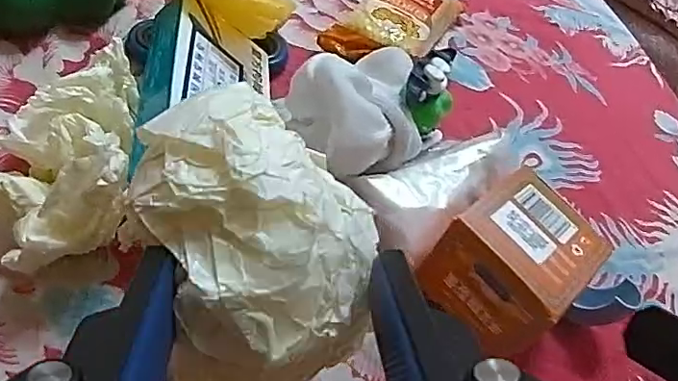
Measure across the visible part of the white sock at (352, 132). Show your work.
Physical size ≈ 3.9 cm
Edges: (342, 58), (359, 175)
Apparent size = √((359 - 342)² + (175 - 58)²) = 118 px
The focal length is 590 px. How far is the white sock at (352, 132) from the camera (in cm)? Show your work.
Depth = focal length × physical size / apparent size = 590 × 3.9 / 118 = 19.5 cm
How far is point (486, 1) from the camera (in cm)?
36.6
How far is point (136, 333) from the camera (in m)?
0.09
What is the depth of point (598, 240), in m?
0.17
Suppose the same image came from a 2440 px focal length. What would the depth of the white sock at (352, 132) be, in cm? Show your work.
Depth = focal length × physical size / apparent size = 2440 × 3.9 / 118 = 80.6 cm
